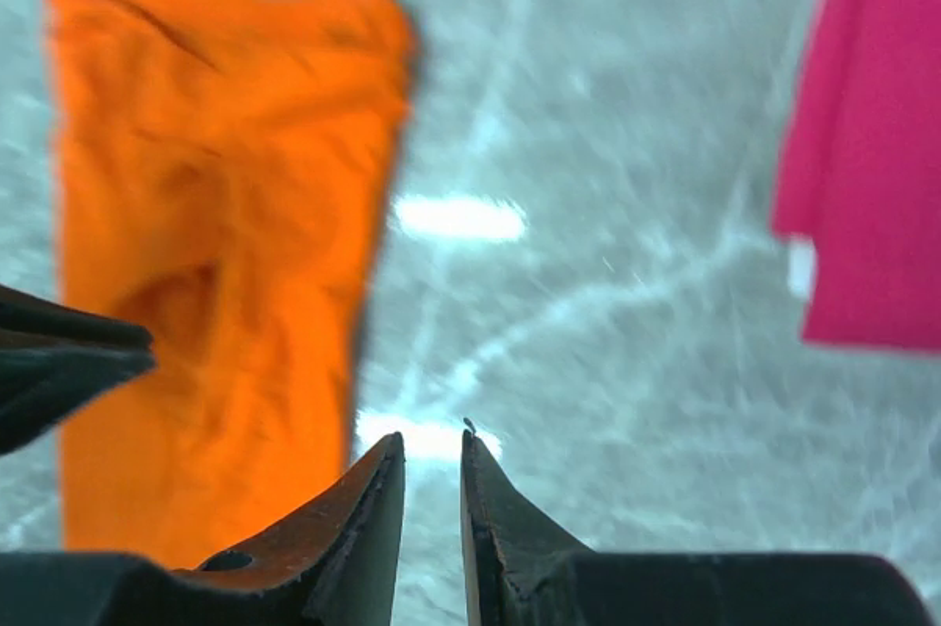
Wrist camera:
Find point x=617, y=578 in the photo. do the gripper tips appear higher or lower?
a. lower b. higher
b
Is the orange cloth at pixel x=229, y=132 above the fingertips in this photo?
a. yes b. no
a
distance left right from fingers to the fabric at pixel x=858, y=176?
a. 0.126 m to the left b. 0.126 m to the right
b
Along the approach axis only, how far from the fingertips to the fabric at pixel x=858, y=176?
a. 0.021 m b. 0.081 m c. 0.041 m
b
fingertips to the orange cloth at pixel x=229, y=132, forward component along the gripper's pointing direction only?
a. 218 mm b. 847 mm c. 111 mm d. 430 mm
a
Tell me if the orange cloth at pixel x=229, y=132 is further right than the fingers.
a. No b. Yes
a
